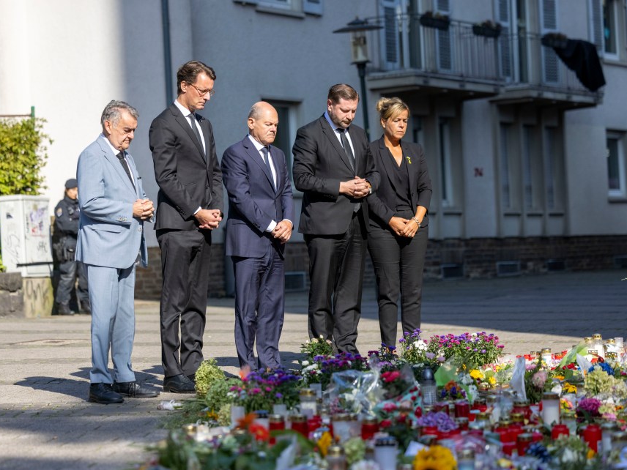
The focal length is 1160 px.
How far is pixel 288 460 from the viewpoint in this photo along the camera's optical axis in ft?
14.6

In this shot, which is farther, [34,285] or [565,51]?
[565,51]

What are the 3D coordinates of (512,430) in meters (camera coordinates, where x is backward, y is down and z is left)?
(-5.10, 0.86, -0.87)

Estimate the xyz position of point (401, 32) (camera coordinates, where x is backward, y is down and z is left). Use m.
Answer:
(-24.58, -4.29, -1.87)

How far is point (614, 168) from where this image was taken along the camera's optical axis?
3169 cm

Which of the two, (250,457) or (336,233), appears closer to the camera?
(250,457)

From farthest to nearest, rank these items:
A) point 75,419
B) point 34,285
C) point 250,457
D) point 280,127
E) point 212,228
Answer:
point 280,127 > point 34,285 > point 212,228 > point 75,419 > point 250,457

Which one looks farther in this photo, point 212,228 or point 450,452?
point 212,228

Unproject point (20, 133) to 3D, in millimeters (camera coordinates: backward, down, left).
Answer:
(-17601, -1539, 4438)

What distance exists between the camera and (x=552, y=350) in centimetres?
967

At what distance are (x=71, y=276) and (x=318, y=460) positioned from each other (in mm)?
12675

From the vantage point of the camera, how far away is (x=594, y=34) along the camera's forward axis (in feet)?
101

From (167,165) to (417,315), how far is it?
243 cm

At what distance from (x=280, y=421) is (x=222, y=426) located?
726 millimetres

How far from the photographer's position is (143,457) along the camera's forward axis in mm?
5342

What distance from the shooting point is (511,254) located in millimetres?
27618

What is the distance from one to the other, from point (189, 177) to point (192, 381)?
1407 millimetres

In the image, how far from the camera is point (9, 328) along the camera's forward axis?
14579 mm

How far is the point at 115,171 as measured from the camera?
7.67 metres

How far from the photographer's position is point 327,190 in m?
8.48

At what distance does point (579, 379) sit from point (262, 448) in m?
2.97

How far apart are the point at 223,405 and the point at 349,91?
10.6ft

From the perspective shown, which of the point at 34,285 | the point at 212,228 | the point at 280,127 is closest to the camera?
the point at 212,228
